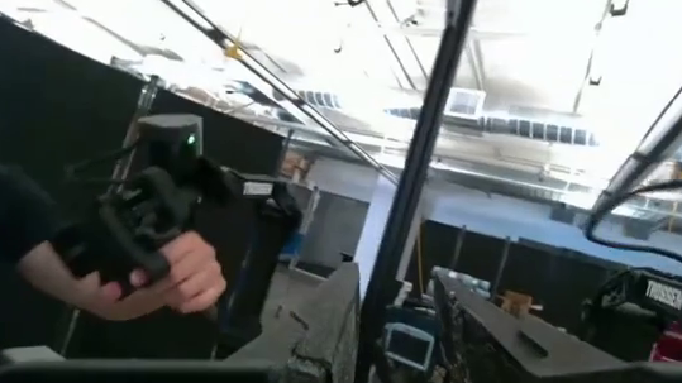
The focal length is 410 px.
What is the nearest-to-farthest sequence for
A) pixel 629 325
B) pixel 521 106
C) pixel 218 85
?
pixel 629 325 → pixel 521 106 → pixel 218 85

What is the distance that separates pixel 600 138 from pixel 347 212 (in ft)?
9.356

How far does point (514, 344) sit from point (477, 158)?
471.5 cm

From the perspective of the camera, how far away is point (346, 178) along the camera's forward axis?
5.149m

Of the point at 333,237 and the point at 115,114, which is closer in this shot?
the point at 115,114

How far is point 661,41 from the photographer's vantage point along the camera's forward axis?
8.158 feet

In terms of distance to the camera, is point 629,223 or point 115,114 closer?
point 115,114

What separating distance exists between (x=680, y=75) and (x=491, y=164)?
1978mm

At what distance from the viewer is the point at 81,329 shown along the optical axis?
2.300 metres

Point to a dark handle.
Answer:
[161,199]

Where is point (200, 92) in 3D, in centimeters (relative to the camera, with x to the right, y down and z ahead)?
(-149.8, -104.9, 443.9)

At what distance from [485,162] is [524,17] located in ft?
6.500

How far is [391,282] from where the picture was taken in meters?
0.692

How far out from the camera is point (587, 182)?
4.144m

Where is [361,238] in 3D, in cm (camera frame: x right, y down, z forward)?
(25.2, 58.4, 505.9)

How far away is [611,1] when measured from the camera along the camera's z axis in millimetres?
2358

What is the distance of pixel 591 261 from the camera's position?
381.6cm

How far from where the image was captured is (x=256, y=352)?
0.061 meters
